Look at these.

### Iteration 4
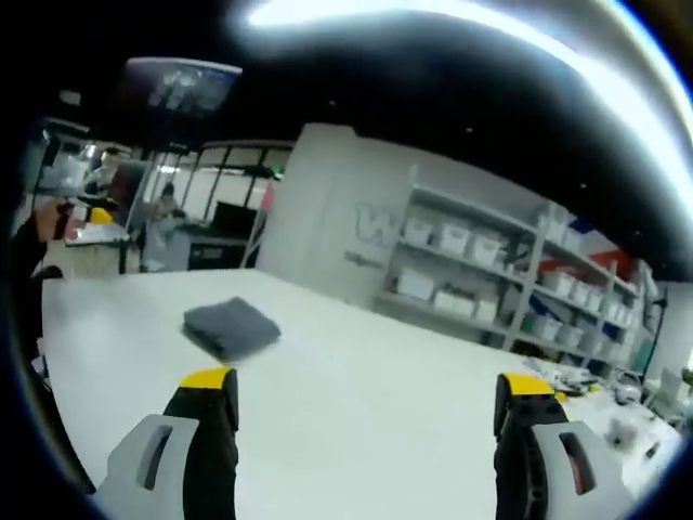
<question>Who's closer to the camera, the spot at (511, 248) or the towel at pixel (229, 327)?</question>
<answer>It looks like the towel at pixel (229, 327) is nearer.</answer>
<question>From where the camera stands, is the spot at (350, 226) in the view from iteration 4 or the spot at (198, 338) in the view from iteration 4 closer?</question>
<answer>The spot at (198, 338) in the view from iteration 4, I think.</answer>
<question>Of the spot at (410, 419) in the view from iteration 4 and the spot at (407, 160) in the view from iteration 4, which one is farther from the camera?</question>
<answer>The spot at (407, 160) in the view from iteration 4 is further away.</answer>

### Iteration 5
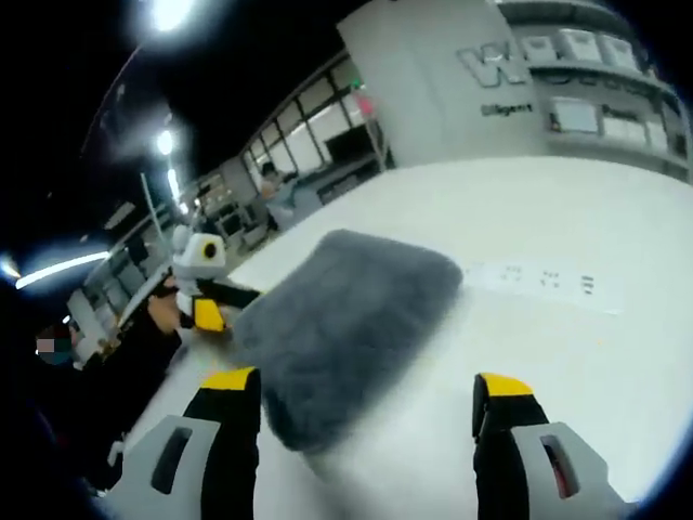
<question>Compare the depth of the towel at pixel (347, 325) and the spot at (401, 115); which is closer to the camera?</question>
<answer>The towel at pixel (347, 325) is closest.</answer>
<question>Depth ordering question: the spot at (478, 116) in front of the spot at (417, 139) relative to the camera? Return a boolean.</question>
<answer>true</answer>
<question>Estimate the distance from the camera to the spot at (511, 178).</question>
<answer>0.41 metres or so.</answer>
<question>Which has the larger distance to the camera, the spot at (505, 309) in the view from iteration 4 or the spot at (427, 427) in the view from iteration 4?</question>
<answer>The spot at (505, 309) in the view from iteration 4 is further.</answer>

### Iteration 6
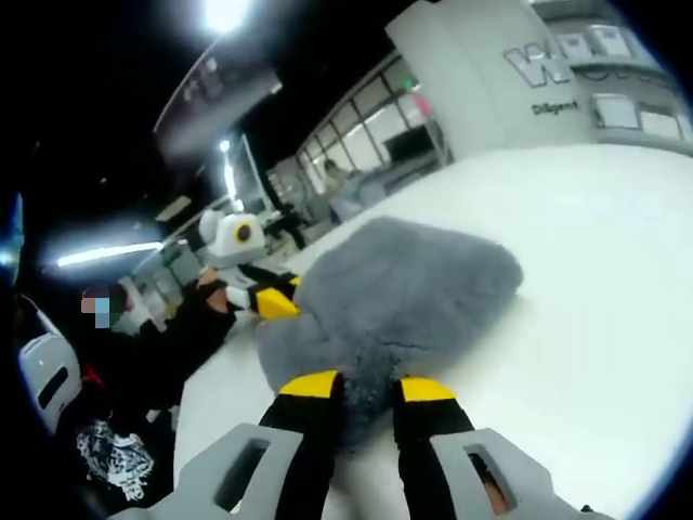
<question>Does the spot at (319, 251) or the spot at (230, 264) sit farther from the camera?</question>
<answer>The spot at (319, 251), I'd say.</answer>
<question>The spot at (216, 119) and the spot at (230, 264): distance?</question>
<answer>About 0.56 metres, straight-line.</answer>
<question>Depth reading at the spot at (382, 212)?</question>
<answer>I'd say 0.61 metres.</answer>
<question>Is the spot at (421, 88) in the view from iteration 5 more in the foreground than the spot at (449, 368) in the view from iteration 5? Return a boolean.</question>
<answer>false</answer>

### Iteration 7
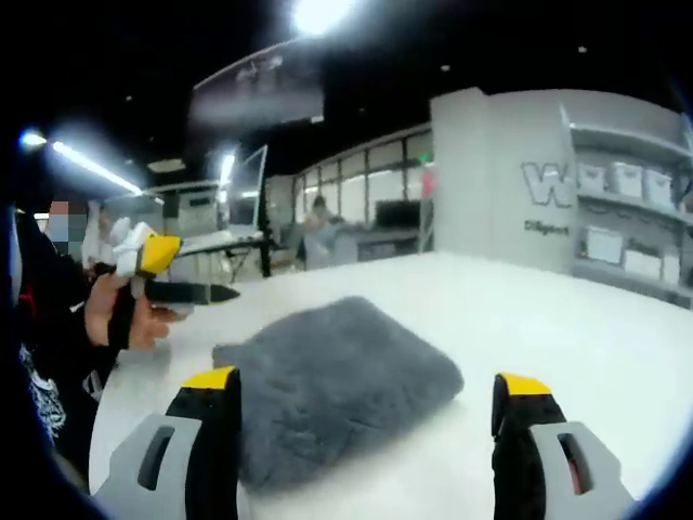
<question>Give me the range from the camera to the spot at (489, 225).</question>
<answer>Depth: 2.30 metres.</answer>
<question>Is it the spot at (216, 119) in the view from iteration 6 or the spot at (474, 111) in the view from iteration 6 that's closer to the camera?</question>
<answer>the spot at (216, 119) in the view from iteration 6</answer>

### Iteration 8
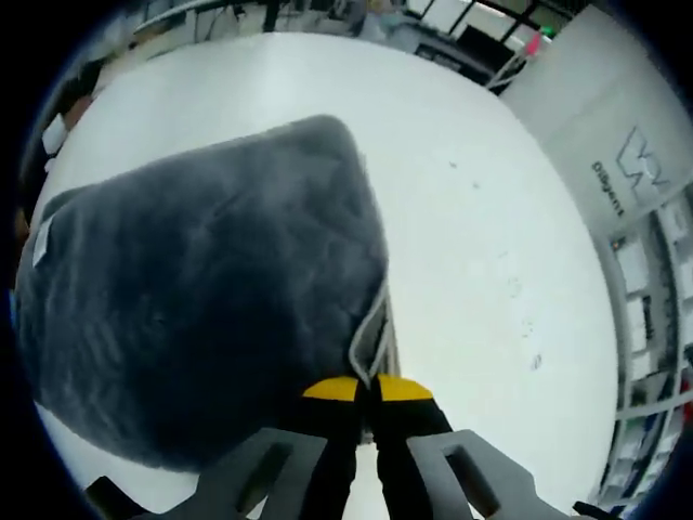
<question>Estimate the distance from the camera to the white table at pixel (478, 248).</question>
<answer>I'd say 0.19 metres.</answer>
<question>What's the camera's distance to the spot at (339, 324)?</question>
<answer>It's roughly 0.12 metres from the lens.</answer>
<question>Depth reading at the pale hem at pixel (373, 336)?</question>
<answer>I'd estimate 0.12 metres.</answer>
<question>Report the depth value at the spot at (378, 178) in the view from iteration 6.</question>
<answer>Maybe 2.15 metres.</answer>

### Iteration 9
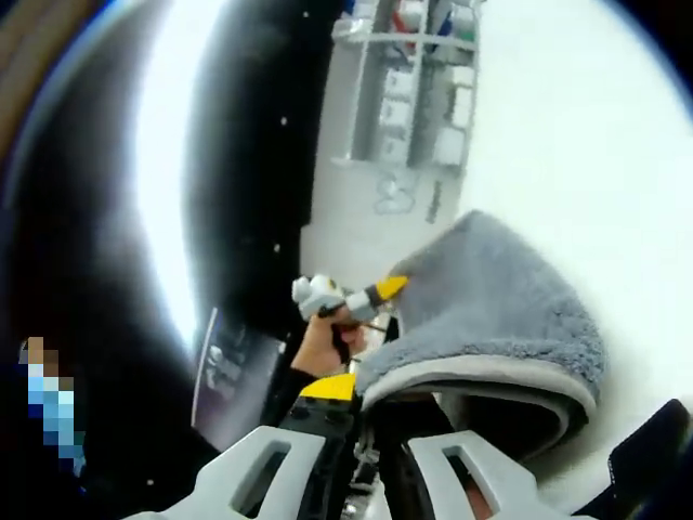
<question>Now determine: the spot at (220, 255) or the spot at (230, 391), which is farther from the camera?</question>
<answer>The spot at (220, 255) is deeper.</answer>
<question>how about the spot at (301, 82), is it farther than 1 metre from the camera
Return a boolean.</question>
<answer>true</answer>
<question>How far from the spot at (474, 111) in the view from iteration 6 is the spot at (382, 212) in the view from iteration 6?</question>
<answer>Roughly 2.32 metres.</answer>
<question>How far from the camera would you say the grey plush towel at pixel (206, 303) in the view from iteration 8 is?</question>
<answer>That's 0.10 metres.</answer>
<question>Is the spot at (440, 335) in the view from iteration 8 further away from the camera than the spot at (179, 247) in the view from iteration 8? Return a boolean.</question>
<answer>true</answer>
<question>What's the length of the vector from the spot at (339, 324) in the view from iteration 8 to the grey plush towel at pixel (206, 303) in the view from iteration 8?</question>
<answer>Around 0.07 metres, point to point.</answer>
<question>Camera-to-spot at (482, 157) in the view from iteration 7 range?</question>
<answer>Close to 2.16 metres.</answer>
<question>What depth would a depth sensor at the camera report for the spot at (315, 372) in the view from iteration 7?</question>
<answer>Looks like 0.16 metres.</answer>
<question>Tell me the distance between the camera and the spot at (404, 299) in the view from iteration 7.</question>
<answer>0.48 metres.</answer>
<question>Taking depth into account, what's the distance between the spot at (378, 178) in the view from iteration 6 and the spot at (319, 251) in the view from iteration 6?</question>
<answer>My estimate is 1.85 metres.</answer>
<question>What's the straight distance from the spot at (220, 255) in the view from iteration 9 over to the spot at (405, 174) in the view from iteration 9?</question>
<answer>It's about 2.24 metres.</answer>
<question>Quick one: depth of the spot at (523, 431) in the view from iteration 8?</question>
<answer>0.14 metres.</answer>
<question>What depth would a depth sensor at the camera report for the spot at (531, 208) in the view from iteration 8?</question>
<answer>The camera is 0.27 metres from the spot at (531, 208) in the view from iteration 8.</answer>
